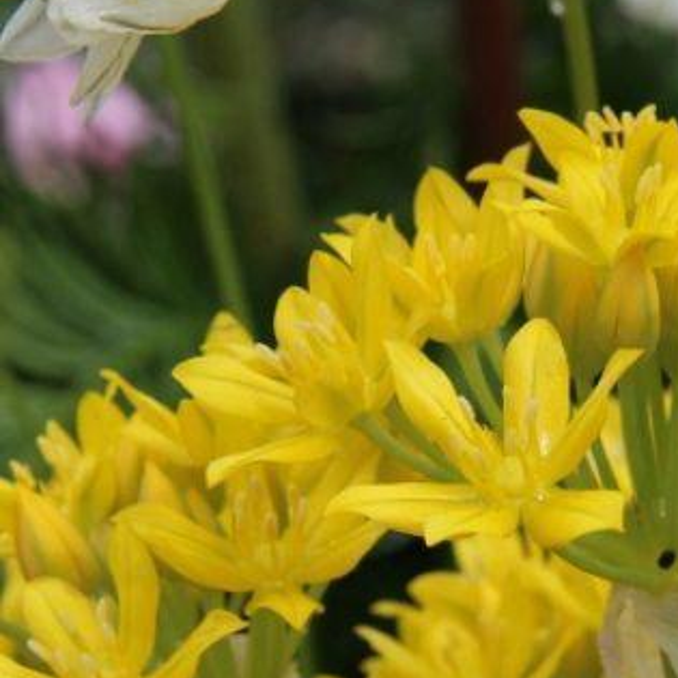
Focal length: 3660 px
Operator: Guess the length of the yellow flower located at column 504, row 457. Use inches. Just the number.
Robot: 1.1
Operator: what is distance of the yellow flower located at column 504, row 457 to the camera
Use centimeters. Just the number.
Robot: 31.6
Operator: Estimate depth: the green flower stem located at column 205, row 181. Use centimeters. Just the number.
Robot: 41.8
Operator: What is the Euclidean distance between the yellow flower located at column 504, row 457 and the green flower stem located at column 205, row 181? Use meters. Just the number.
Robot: 0.115
